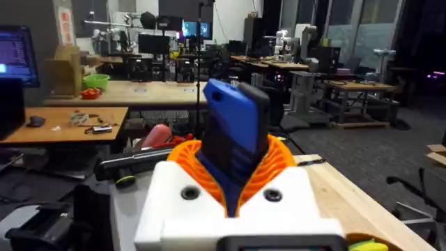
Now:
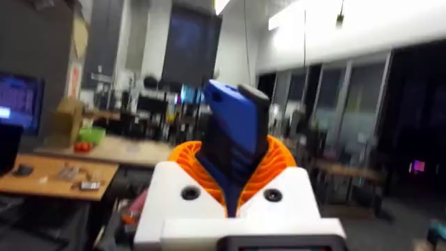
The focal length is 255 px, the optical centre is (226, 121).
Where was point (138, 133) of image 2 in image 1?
[144, 74]
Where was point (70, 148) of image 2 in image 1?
[78, 96]
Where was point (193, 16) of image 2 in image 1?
out of view
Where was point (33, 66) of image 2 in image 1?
[17, 15]
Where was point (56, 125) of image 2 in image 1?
[57, 74]
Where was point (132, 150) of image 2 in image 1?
[141, 91]
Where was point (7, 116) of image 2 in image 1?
[3, 71]
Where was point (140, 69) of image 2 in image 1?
[135, 6]
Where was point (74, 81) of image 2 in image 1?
[65, 27]
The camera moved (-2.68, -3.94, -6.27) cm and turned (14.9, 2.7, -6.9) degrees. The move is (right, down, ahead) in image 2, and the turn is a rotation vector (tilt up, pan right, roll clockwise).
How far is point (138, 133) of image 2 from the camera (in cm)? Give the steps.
Match in image 1: (144, 74)
Lens distortion: small
Without the rotation = (144, 74) rotated by (-14.9, -2.7, 6.9) degrees = (134, 130)
Parallax in x = 134 − 138 = -4 px, too small to triangulate
Depth by eye ≈ 303.3 cm
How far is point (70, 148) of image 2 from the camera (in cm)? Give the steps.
Match in image 1: (78, 96)
Lens distortion: small
Without the rotation = (78, 96) rotated by (-14.9, -2.7, 6.9) degrees = (62, 144)
Parallax in x = 62 − 70 = -8 px, too small to triangulate
Depth by eye ≈ 213.6 cm
